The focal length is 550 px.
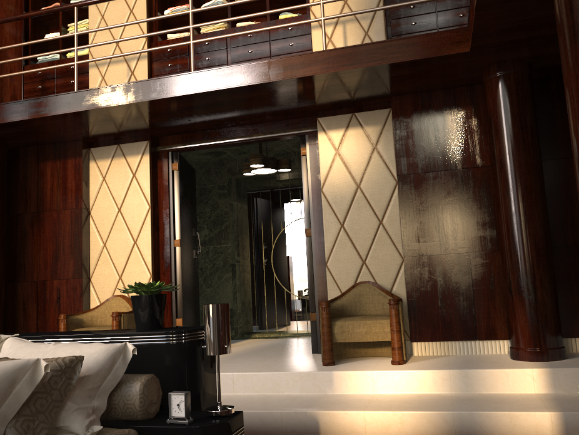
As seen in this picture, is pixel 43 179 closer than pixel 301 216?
Yes

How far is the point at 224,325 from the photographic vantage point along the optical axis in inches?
78.7

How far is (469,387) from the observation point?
3.24 m

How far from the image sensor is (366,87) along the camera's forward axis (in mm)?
3983

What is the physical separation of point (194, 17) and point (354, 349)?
321cm

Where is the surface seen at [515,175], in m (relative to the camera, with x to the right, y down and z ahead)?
(1.45, -0.27, 3.56)

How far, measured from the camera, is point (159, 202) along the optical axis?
4881 millimetres

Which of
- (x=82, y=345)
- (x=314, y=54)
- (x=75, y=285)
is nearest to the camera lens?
(x=82, y=345)

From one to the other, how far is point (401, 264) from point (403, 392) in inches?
42.9

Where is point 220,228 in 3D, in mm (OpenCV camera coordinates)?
(-782, 127, 6278)

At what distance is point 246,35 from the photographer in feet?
15.6

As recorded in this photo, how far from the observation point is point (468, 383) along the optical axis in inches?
128

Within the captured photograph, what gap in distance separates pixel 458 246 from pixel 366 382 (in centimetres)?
122

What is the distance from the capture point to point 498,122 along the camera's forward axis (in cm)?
365

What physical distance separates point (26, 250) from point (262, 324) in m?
2.66

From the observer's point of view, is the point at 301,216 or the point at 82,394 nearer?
the point at 82,394

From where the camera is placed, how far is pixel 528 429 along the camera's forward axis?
2725mm

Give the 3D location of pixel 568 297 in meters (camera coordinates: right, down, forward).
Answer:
(1.88, 0.54, 3.75)

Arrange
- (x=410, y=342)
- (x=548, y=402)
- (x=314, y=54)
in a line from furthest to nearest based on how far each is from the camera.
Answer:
(x=410, y=342) → (x=314, y=54) → (x=548, y=402)

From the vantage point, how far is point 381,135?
4293 millimetres

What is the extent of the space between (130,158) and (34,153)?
3.04 feet

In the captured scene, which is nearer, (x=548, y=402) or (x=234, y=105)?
(x=548, y=402)

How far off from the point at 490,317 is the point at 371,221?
3.54 ft
